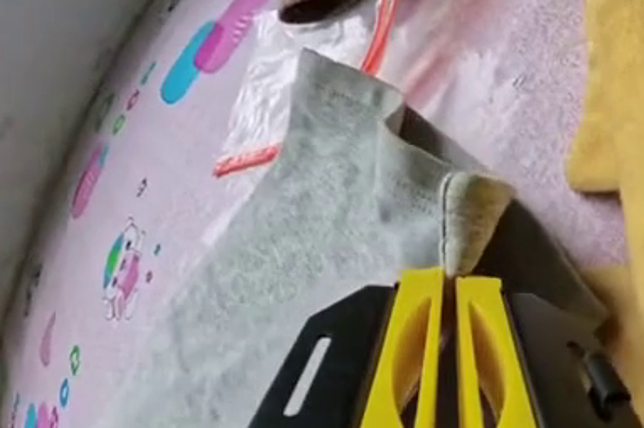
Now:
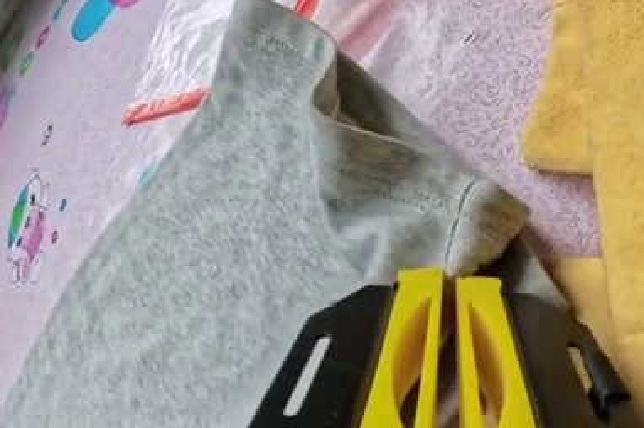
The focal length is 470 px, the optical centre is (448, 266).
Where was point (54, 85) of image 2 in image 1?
[147, 142]
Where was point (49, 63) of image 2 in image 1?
[141, 123]
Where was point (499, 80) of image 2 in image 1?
[545, 115]
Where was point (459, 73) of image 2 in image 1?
[509, 112]
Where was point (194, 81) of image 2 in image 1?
[276, 135]
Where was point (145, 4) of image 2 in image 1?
[228, 69]
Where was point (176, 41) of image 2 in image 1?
[258, 101]
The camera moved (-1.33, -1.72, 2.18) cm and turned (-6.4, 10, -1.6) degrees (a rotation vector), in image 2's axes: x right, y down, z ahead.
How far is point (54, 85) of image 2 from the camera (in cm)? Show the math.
Match in image 1: (147, 142)
Lens distortion: too large to triangulate
Depth by eye: about 45.3 cm
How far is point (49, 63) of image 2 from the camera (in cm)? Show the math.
Match in image 1: (141, 123)
Lens distortion: too large to triangulate
Depth by eye: about 48.0 cm
